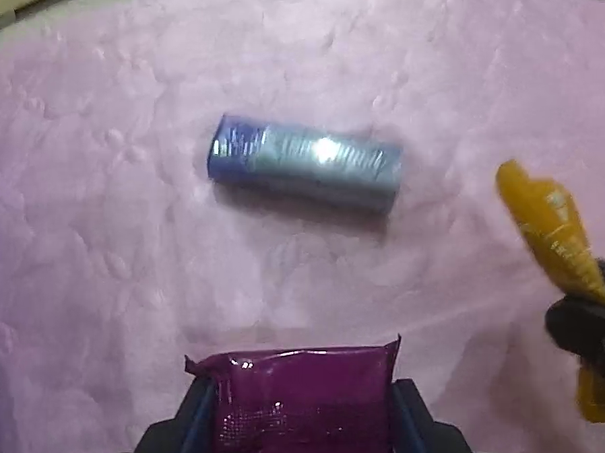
The longest measurement of the blue-violet cylindrical snack tube is around 3 inches.
The scene depth at the blue-violet cylindrical snack tube is 6 inches.
Looking through the camera, the pink quilted bedspread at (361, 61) is about 8 inches away.
The real-world distance between the blue-violet cylindrical snack tube at (306, 161) and the pink quilted bedspread is approximately 4 inches.
